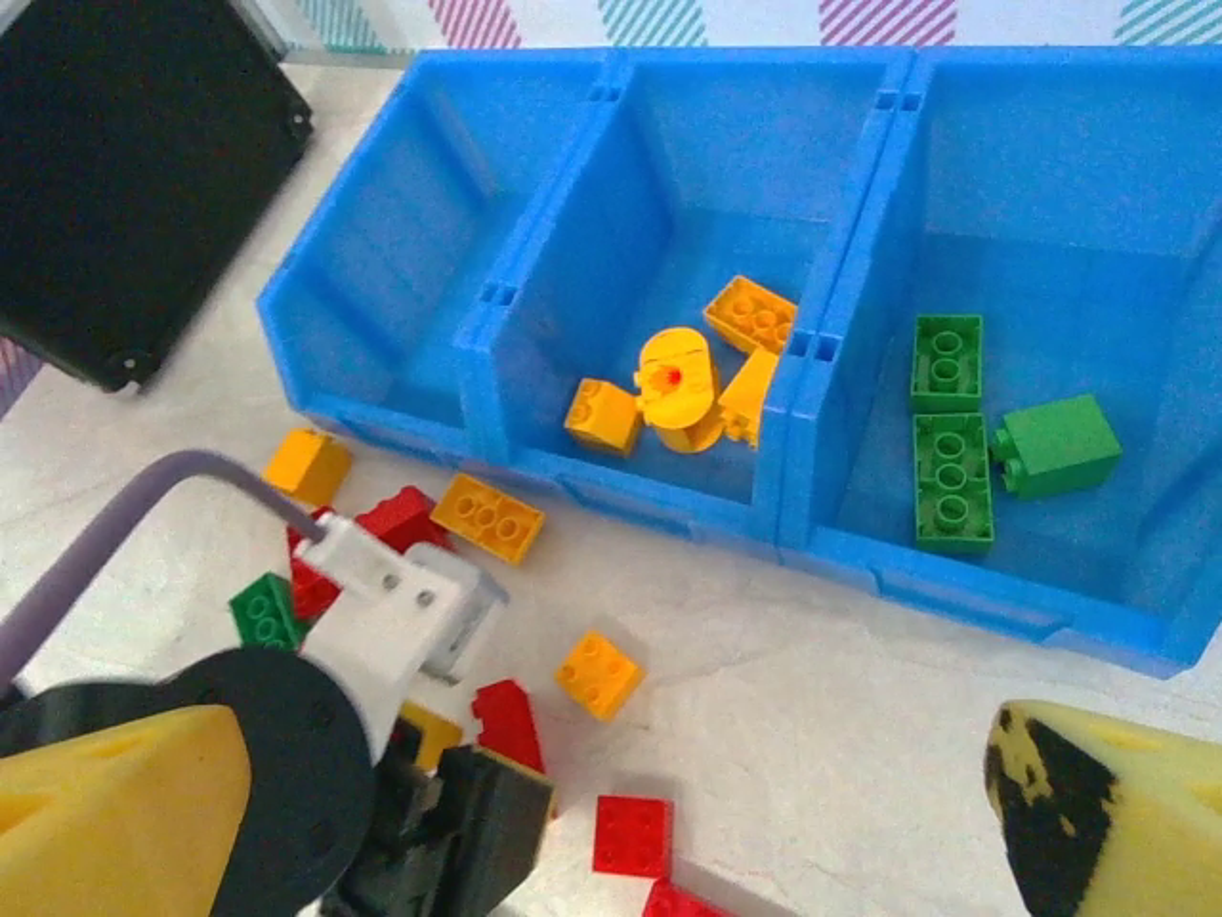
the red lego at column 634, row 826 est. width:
1.3 inches
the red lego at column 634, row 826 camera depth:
12.9 inches
